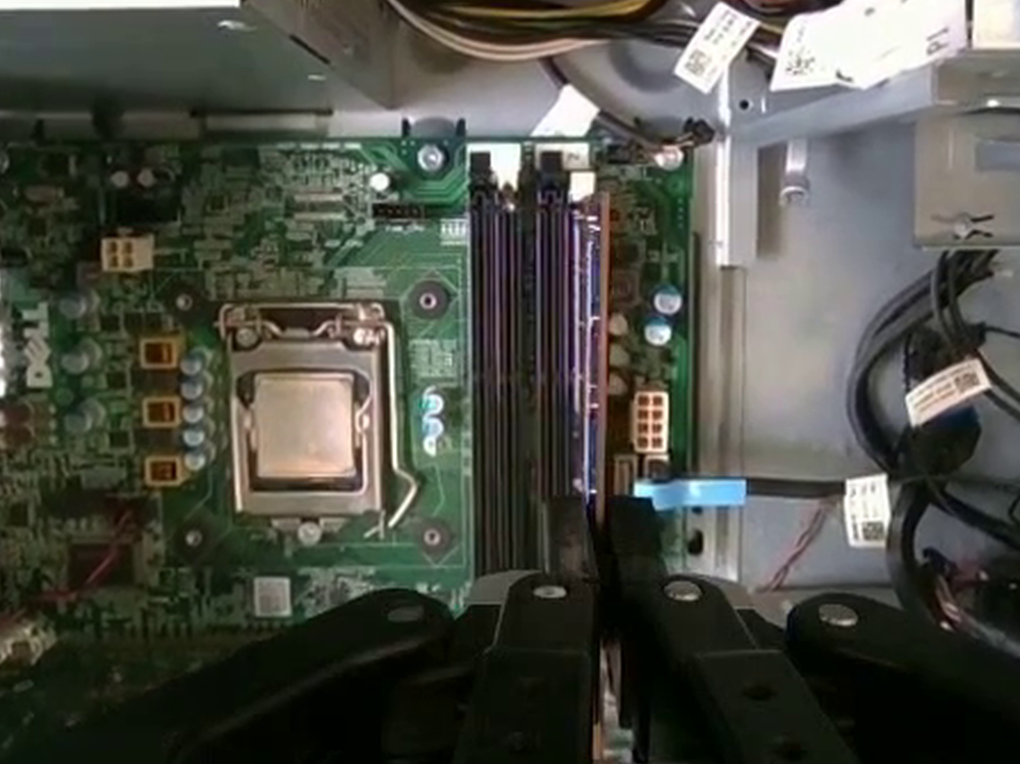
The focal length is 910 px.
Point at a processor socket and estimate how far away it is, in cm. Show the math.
Location: (311, 366)
Opposite edges: (305, 304), (313, 516)
Span in pixels = sqrt((313 - 305)^2 + (516 - 304)^2) = 212 px
True span ≈ 6.6 cm
Distance = focal length * true span / span in pixels = 910 * 6.6 / 212 = 28.3 cm
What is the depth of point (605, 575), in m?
0.141
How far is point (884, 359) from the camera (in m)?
0.297
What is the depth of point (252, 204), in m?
0.274
